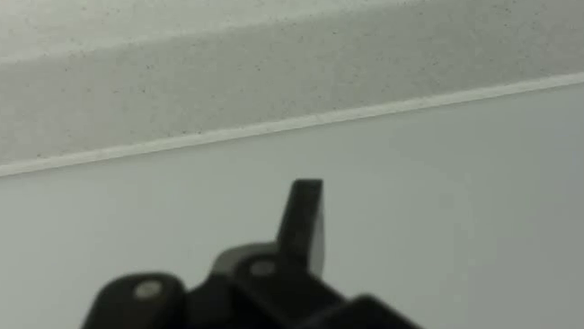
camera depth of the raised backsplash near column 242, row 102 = 49.7cm
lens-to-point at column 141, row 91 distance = 51.0cm
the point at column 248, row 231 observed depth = 46.0cm
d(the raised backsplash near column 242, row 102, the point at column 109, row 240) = 13.3cm
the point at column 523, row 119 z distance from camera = 47.5cm
